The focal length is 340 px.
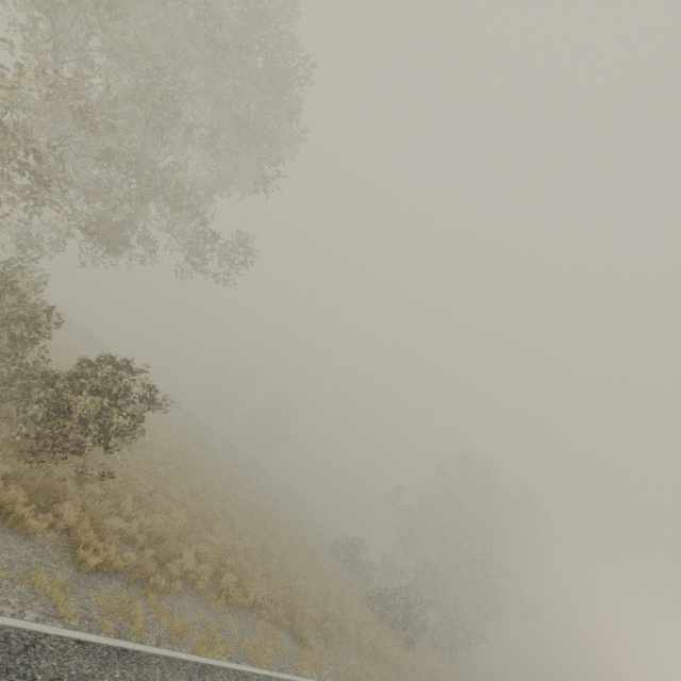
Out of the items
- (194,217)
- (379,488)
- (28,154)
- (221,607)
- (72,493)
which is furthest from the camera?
(379,488)

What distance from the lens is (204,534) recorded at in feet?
43.1

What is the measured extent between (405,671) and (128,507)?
54.3 feet

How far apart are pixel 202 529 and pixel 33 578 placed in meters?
8.67

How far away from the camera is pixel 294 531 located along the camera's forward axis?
28.3 meters

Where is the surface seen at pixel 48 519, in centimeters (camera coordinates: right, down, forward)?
(-647, 397, 754)

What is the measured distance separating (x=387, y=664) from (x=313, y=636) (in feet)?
23.1

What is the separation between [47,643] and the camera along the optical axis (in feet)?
16.7

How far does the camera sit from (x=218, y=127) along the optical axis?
505 inches

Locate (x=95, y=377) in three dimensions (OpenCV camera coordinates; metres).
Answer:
(-6.78, 1.01, 9.41)

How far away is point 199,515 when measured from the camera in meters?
15.2

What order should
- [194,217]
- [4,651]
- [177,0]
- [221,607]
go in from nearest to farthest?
[4,651] < [221,607] < [177,0] < [194,217]

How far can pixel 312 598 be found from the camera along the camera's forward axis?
16516 millimetres

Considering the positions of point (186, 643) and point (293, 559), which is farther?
point (293, 559)

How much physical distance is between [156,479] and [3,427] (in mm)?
6266

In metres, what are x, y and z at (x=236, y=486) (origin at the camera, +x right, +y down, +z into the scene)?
(-8.07, 11.39, 26.50)

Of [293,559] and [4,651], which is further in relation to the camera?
[293,559]

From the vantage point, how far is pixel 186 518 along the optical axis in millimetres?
14023

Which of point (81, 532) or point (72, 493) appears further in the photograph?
point (72, 493)

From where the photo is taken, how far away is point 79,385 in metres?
9.95

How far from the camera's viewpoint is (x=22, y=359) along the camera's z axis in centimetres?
1032
